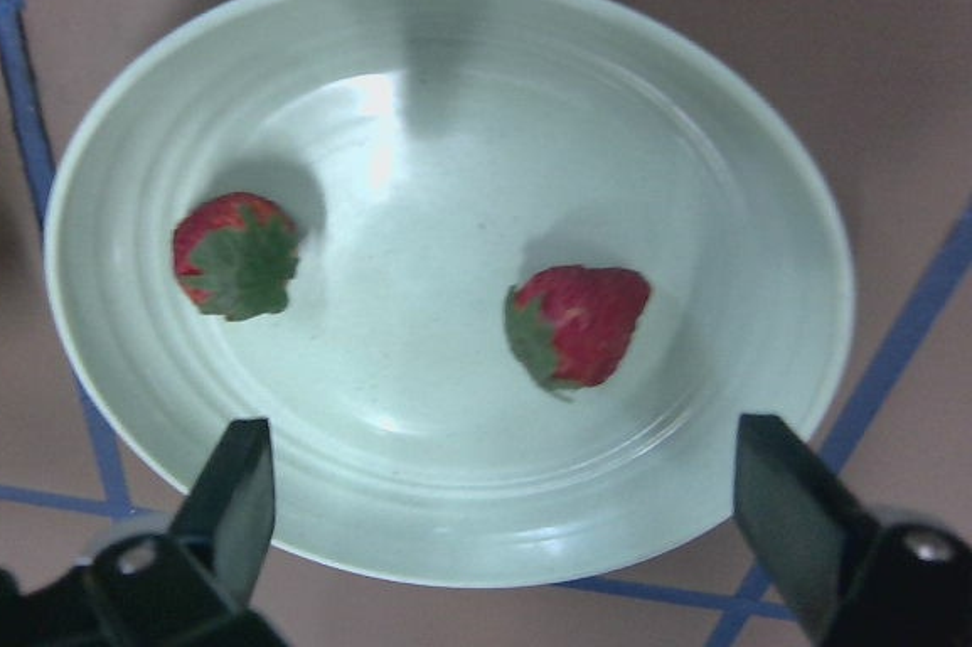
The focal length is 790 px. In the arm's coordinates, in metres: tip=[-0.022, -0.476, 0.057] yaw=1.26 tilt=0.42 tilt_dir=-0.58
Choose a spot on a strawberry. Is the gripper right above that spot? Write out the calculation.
Strawberry: pixel (570, 319)
Where the gripper would land: (518, 268)
Gap right in the image ≈ 0.014 m
Gap up in the image ≈ -0.003 m
Image right, in the arm's axes = (cos(yaw), sin(yaw)) = (cos(1.26), sin(1.26)) = (0.306, 0.952)
Image up, in the arm's axes = (-sin(yaw), cos(yaw)) = (-0.952, 0.306)
Move = gap right × image right + gap up × image up = 0.014 × (0.306, 0.952) + (-0.003) × (-0.952, 0.306) = (0.007, 0.012) m
Goal = tip + move = (-0.022, -0.476) + (0.007, 0.012) = (-0.015, -0.464) m
Length of the move = √(0.007² + 0.012²) = 0.014 m
Lined up (within 0.02 m)? 0.014 < 0.02, so yes
